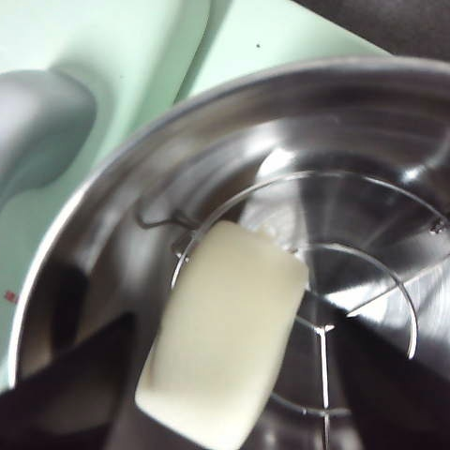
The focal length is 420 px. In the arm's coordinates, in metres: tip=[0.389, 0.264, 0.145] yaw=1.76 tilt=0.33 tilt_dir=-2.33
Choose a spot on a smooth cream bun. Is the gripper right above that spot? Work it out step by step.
Smooth cream bun: pixel (234, 282)
Spot straight below the gripper: (235, 325)
Error right in the image ≈ 0.002 m
Error up in the image ≈ 0.017 m
Image right, in the arm's axes = (cos(yaw), sin(yaw)) = (cos(1.76), sin(1.76)) = (-0.188, 0.982)
Image up, in the arm's axes = (-sin(yaw), cos(yaw)) = (-0.982, -0.188)
Move = error right × image right + error up × image up = 0.002 × (-0.188, 0.982) + 0.017 × (-0.982, -0.188) = (-0.017, -0.001) m
Goal = tip + move = (0.389, 0.264) + (-0.017, -0.001) = (0.372, 0.263) m
Distance to move = √((-0.017)² + (-0.001)²) = 0.017 m
Lined up (within 0.02 m)? 0.017 < 0.02, so yes
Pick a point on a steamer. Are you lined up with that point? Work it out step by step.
Steamer: pixel (375, 123)
Spot straight below the gripper: (235, 325)
Error right in the image ≈ 0.035 m
Error up in the image ≈ 0.057 m
Image right, in the arm's axes = (cos(yaw), sin(yaw)) = (cos(1.76), sin(1.76)) = (-0.188, 0.982)
Image up, in the arm's axes = (-sin(yaw), cos(yaw)) = (-0.982, -0.188)
Move = error right × image right + error up × image up = 0.035 × (-0.188, 0.982) + 0.057 × (-0.982, -0.188) = (-0.063, 0.024) m
Goal = tip + move = (0.389, 0.264) + (-0.063, 0.024) = (0.326, 0.288) m
Distance to move = √((-0.063)² + 0.024²) = 0.067 m
Lined up (within 0.02 m)? 0.067 ≥ 0.02, so no
